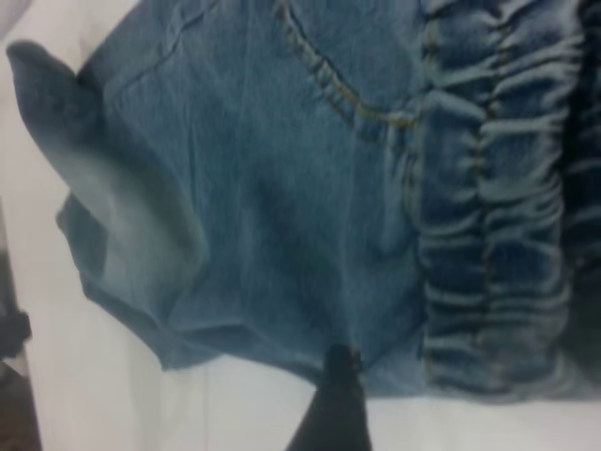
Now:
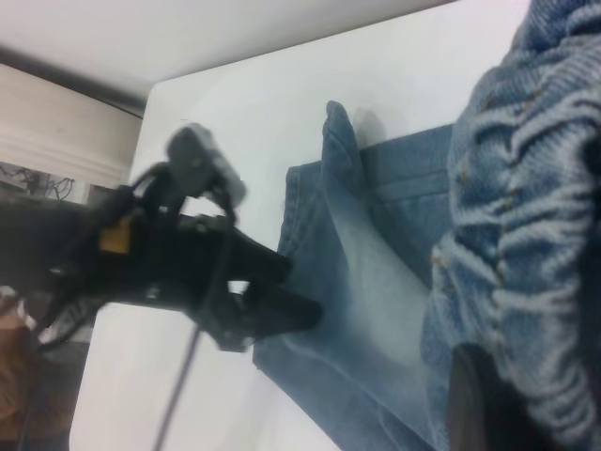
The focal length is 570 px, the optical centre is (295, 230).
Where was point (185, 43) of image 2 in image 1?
out of view
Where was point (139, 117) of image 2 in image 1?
out of view
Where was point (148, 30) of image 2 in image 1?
out of view
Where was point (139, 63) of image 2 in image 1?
out of view
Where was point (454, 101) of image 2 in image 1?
out of view
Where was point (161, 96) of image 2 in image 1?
out of view
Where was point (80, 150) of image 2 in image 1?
out of view
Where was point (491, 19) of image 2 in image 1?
out of view
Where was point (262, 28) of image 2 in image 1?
out of view
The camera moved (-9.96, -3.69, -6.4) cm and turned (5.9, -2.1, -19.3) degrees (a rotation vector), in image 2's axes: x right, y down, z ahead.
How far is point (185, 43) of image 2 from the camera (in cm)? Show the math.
Same point in image 1: out of view, so can't triangulate
Estimated depth ≈ 69.7 cm
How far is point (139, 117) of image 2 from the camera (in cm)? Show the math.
Same point in image 1: out of view, so can't triangulate
Estimated depth ≈ 101.7 cm
